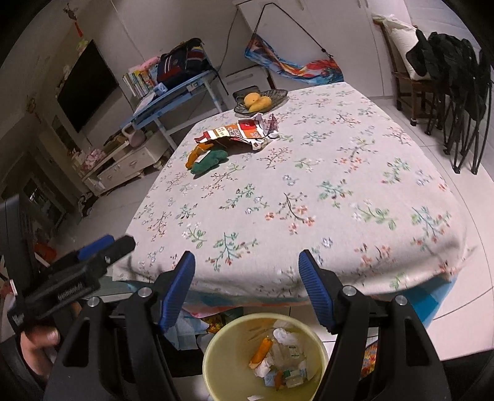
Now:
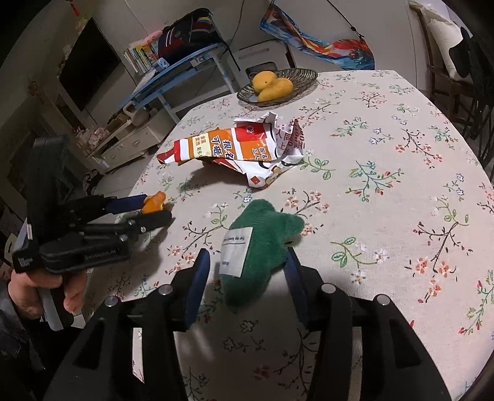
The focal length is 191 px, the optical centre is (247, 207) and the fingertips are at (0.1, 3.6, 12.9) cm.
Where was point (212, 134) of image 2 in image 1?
[227, 126]
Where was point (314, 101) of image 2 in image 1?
[285, 109]
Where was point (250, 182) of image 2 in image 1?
[253, 146]
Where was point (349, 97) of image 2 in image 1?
[307, 104]
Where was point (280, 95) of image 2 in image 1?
[263, 107]
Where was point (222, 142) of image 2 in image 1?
[233, 129]
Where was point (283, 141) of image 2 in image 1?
[267, 124]
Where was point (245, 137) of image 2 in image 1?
[245, 128]
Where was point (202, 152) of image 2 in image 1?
[223, 134]
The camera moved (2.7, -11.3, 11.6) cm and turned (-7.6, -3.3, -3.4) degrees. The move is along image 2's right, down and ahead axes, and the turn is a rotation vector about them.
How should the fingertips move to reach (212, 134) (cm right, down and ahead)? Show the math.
In image 1: (227, 126)
Lens distortion: too large to triangulate
Estimated depth ≈ 17.6 cm
Right of the camera ≈ -3.4 cm
Down from the camera ≈ -7.2 cm
Offset = (right, down, depth) − fingertips = (-3.4, -7.2, 17.6) − (0.1, 3.6, 12.9) = (-3.5, -10.8, 4.7) cm
Between the fingers? no
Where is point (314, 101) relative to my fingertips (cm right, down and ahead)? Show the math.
In image 1: (285, 109)
Lens distortion: too large to triangulate
Estimated depth ≈ 23.2 cm
Right of the camera ≈ 9.7 cm
Down from the camera ≈ -15.3 cm
Offset = (right, down, depth) − fingertips = (9.7, -15.3, 23.2) − (0.1, 3.6, 12.9) = (9.6, -18.9, 10.3) cm
Between the fingers? no
